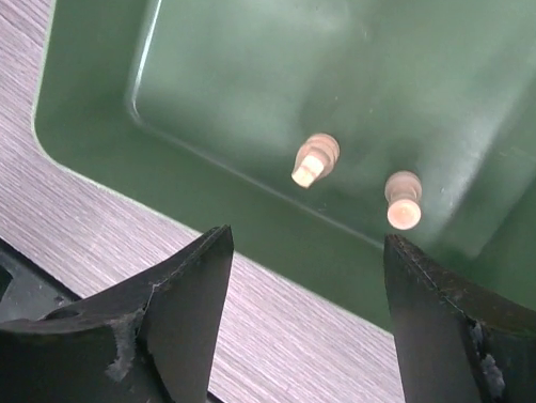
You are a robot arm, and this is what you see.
[INFO] hand lateral shift for the green tray at pixel (x=474, y=62) (cm; positive means right): 7.0
[INFO] distance camera to the green tray at pixel (x=474, y=62) (cm): 17.3
